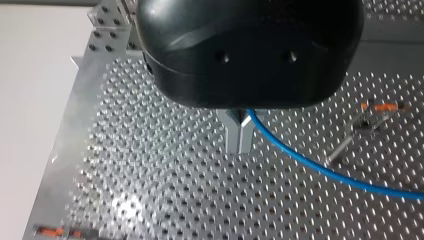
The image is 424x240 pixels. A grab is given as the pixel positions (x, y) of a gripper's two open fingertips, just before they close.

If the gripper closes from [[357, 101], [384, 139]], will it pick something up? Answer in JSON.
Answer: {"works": true}

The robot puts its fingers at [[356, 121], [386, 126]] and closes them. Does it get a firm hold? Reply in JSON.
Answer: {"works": false, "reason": "too_narrow"}

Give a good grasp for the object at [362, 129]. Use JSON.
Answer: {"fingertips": [[366, 144], [373, 98]]}

